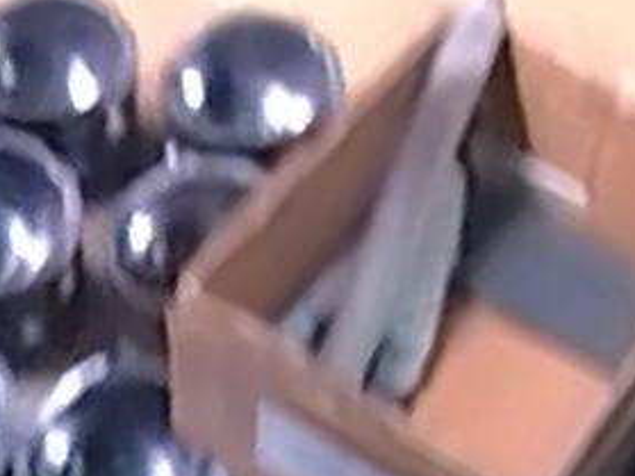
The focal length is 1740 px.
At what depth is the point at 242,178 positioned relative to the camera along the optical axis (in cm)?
76.6

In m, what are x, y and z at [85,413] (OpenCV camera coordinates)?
(-0.094, 0.071, 0.706)

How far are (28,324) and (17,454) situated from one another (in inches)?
3.35

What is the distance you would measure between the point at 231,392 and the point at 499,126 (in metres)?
0.18

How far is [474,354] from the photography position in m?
0.69

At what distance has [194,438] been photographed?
2.216ft

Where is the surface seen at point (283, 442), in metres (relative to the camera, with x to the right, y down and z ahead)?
(-0.012, 0.073, 0.620)

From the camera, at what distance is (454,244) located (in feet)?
2.38

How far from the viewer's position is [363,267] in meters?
0.69

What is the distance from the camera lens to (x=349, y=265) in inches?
27.19

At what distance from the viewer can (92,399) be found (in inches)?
27.79

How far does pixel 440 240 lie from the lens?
0.72m

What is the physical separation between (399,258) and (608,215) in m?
0.09

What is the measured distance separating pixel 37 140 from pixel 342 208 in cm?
16.8

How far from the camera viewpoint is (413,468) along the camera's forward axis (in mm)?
580

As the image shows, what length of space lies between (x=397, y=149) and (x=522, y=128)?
57 millimetres

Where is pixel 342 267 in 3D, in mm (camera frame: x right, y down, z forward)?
(10, 12, 690)
